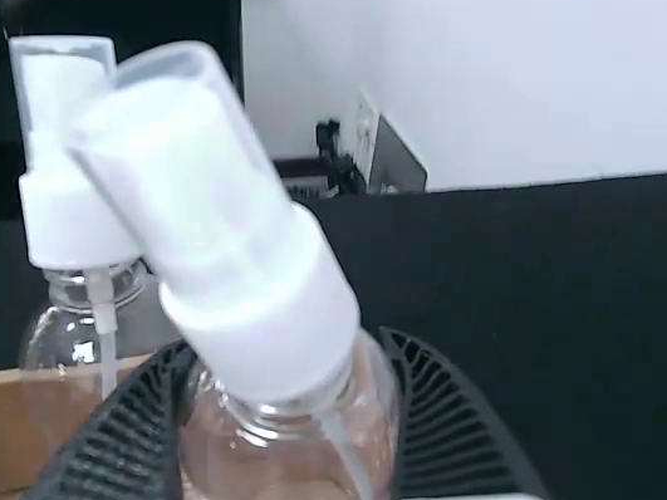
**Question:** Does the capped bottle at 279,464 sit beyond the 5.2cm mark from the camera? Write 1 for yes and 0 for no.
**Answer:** 1

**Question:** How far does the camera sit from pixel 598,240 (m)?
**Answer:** Pixel 598,240 sits about 0.344m away.

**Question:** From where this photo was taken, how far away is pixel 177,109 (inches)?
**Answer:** I'd estimate 2.8in.

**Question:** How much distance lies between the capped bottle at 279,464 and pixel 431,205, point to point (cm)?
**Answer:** About 28.1cm.

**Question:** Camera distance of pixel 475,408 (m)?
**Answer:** Pixel 475,408 sits about 0.102m away.

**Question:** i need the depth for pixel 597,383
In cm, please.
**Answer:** I'd estimate 25.6cm.

